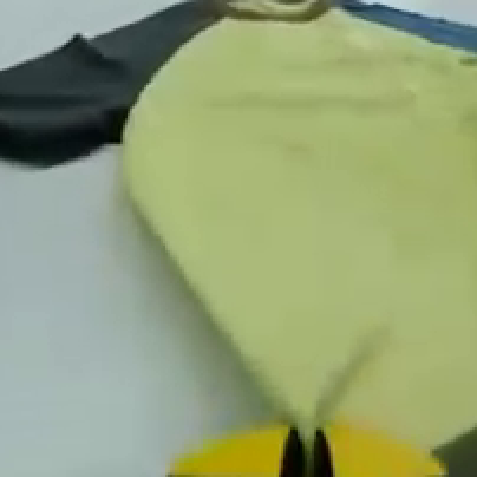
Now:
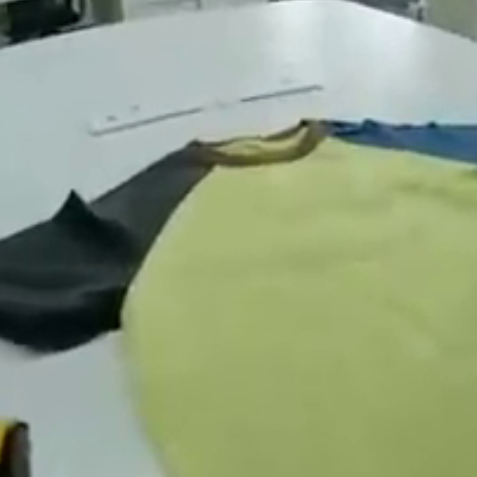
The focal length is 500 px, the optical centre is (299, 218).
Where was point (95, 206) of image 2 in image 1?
[99, 44]
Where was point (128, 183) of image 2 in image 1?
[135, 25]
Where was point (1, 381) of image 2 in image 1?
out of view
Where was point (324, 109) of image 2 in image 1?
out of view
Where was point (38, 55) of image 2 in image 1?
out of view
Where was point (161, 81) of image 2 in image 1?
out of view
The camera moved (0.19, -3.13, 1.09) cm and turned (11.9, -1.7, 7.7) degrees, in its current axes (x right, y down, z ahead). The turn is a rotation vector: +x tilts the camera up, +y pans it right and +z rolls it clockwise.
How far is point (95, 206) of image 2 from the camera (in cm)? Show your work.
In image 1: (99, 44)
Lens distortion: too large to triangulate
Estimated depth ≈ 37.7 cm
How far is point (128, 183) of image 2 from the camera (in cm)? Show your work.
In image 1: (135, 25)
Lens distortion: too large to triangulate
Estimated depth ≈ 40.7 cm
